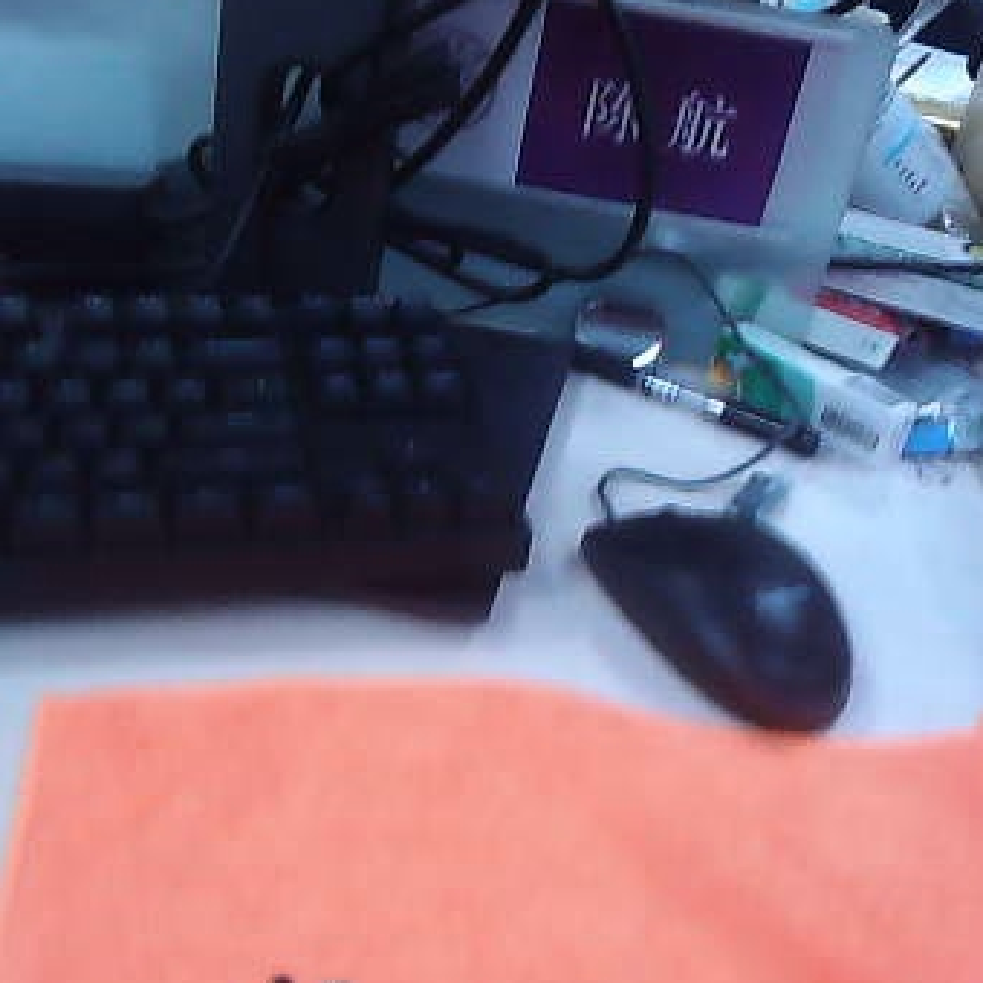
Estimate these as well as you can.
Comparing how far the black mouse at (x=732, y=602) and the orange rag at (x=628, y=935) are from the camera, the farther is the black mouse.
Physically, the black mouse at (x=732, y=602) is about 9.2 cm in length.
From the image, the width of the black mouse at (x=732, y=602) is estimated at 5.8 cm.
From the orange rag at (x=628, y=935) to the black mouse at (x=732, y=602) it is 11.8 cm.
